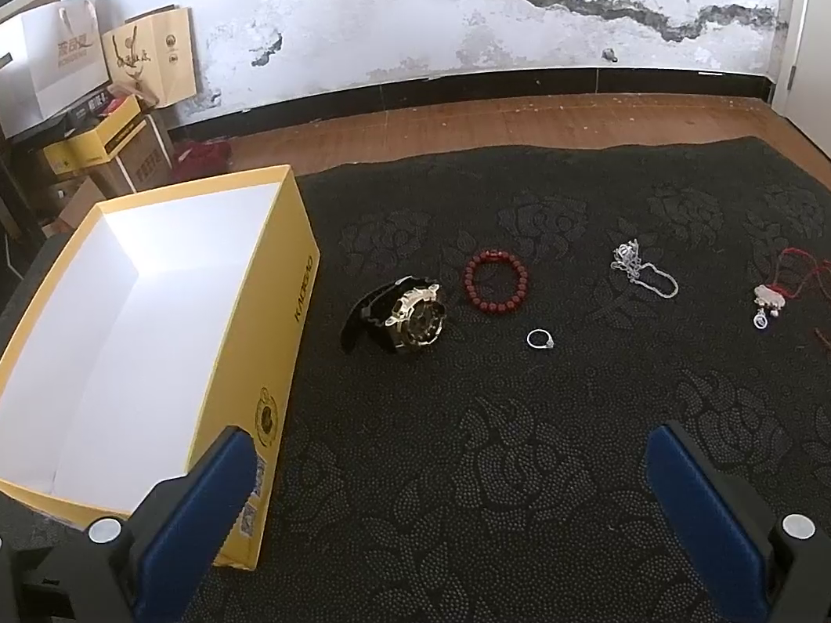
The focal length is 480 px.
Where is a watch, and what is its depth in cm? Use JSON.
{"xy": [403, 315], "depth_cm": 35.6}
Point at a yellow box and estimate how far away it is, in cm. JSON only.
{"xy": [160, 332], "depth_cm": 41.5}
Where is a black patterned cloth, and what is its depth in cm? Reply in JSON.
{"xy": [473, 555], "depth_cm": 26.8}
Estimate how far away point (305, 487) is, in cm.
30.7
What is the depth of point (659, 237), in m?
0.448
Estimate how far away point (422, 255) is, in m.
0.457
